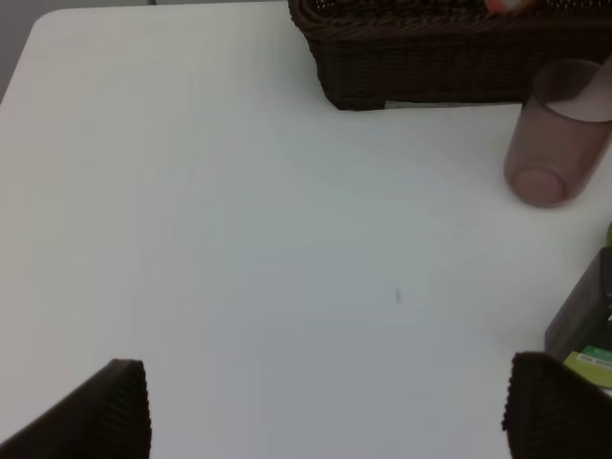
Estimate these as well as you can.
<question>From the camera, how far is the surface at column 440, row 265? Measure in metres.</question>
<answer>Close to 0.463 metres.</answer>
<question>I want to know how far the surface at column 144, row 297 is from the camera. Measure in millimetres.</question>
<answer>It's roughly 449 millimetres from the lens.</answer>
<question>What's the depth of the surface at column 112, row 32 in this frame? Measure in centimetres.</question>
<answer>I'd estimate 67.5 centimetres.</answer>
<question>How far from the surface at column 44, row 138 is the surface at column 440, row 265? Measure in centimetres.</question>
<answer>Straight line: 38.9 centimetres.</answer>
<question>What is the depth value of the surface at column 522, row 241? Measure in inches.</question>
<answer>Its depth is about 18.7 inches.</answer>
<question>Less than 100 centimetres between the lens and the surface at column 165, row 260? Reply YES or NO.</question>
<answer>YES</answer>
